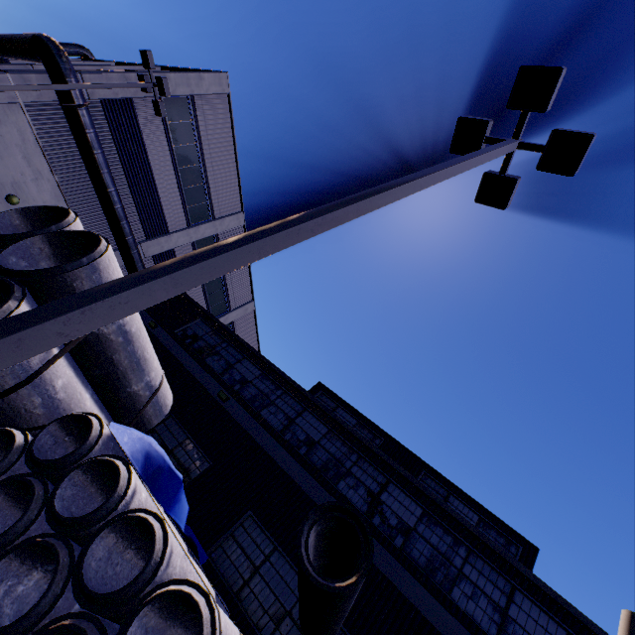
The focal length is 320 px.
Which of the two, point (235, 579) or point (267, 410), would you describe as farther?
point (267, 410)

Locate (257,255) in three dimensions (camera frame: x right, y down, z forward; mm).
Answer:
(-484, -500, 2562)

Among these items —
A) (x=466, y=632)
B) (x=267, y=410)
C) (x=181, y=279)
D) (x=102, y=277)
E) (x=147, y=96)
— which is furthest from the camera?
(x=147, y=96)

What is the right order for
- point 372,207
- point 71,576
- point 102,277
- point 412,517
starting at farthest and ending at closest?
point 412,517, point 102,277, point 71,576, point 372,207

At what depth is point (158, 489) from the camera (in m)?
6.02

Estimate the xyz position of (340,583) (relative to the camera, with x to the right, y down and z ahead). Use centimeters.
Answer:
(30, 346, 413)

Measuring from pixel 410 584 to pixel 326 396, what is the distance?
896 cm

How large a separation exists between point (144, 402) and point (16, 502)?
4.30 m

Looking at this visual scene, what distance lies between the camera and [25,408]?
18.7 ft

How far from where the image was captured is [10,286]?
5570 mm

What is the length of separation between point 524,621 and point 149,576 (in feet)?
30.7

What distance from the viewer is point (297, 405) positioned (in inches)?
493

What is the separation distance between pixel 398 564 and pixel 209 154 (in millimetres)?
21908

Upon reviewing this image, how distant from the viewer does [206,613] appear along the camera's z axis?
11.5 feet

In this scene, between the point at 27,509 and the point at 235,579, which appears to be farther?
the point at 235,579

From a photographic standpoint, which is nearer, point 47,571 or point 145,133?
point 47,571

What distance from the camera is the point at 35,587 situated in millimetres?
4285

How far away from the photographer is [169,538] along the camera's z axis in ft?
13.5

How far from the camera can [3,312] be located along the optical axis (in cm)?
512

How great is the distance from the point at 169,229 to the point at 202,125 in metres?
6.42

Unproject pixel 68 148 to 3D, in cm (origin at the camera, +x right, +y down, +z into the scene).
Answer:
(-1153, -785, 1473)

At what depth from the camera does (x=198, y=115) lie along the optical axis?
1816 cm

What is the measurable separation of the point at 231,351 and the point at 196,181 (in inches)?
471
